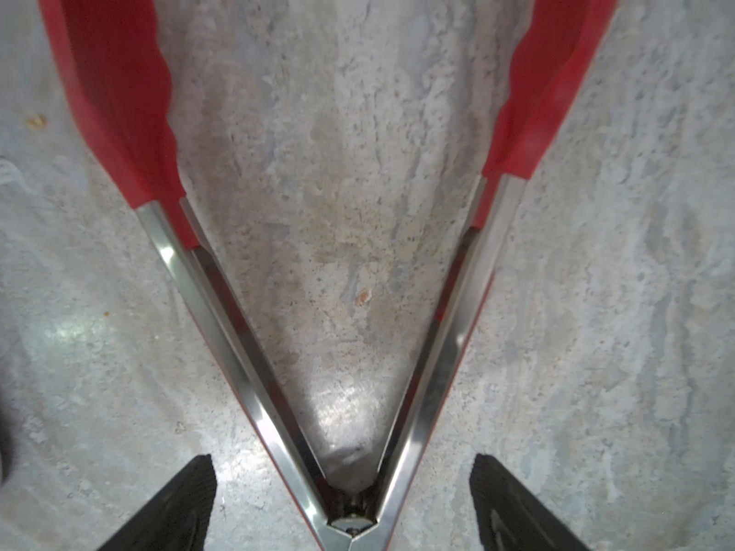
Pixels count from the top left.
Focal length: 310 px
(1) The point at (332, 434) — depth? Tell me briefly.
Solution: Looks like 116 millimetres.
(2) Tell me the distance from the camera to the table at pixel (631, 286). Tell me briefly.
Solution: Close to 118 millimetres.
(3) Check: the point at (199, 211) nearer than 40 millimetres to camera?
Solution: no
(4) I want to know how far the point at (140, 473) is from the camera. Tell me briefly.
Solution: Looks like 111 millimetres.
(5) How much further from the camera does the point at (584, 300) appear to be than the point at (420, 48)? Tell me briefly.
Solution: I'd say 21 millimetres.
